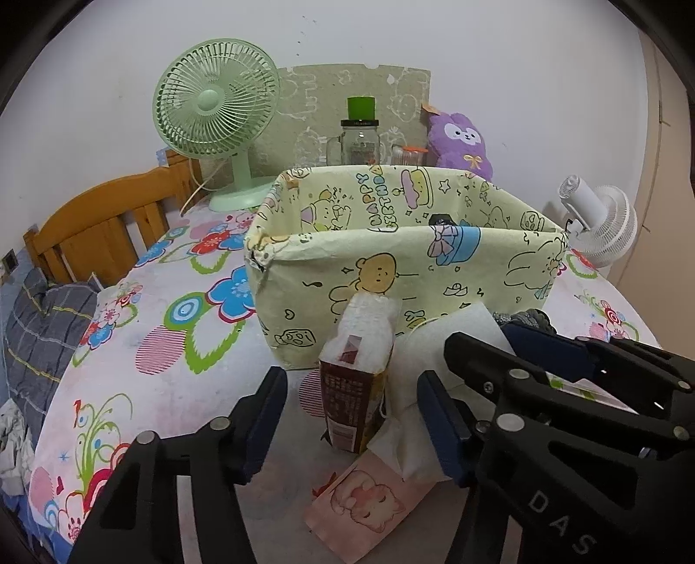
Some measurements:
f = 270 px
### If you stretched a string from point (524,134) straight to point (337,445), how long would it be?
approx 83.3 centimeters

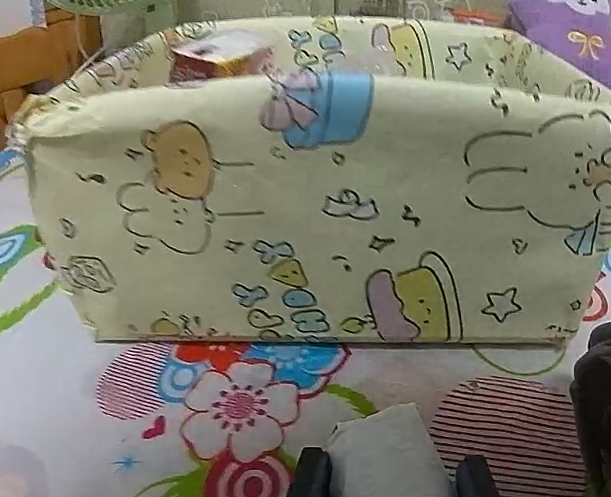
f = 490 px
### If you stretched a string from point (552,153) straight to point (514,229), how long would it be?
approx 2.8 centimeters

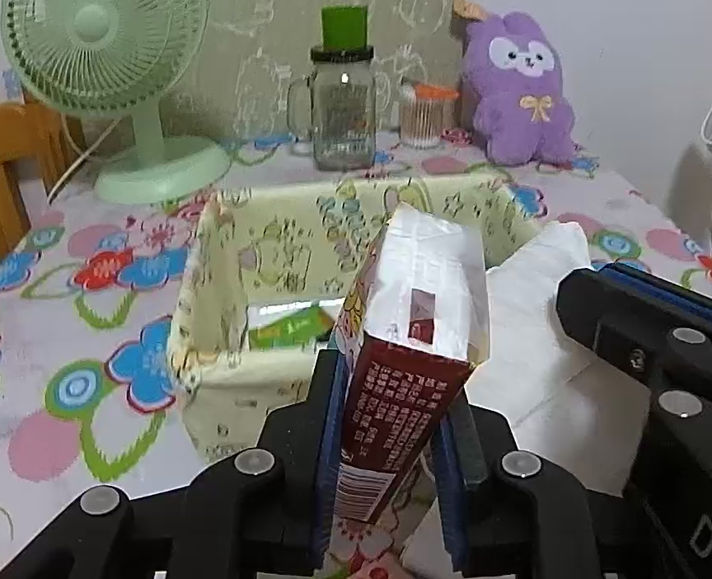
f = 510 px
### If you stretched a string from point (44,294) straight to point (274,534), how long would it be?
approx 41.3 centimeters

